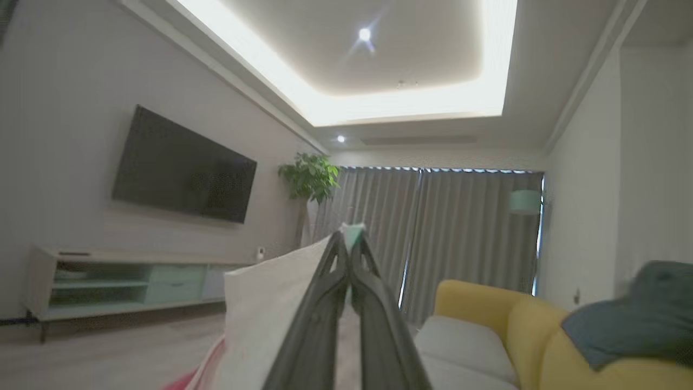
[request] How far off is the spot at pixel (484, 232) from whoever took this picture?
Options: 3.29 metres | 13.85 metres | 1.60 metres | 6.75 metres
[reply] 3.29 metres
[request] Given 3 metres, is the spot at pixel (380, 134) nearer the camera than that?
Options: Yes | No
[reply] No
[request] Estimate the distance from the camera to the spot at pixel (84, 42).
Options: 1.64 metres | 2.93 metres
[reply] 1.64 metres
[request] I want to know how far the spot at pixel (333, 156) is from the camera.
Options: 2.26 metres | 4.43 metres | 17.15 metres | 8.72 metres
[reply] 4.43 metres
[request] Checking: how far is the spot at pixel (586, 89) from my camera right now?
Options: 1.89 metres | 2.79 metres | 4.11 metres
[reply] 1.89 metres
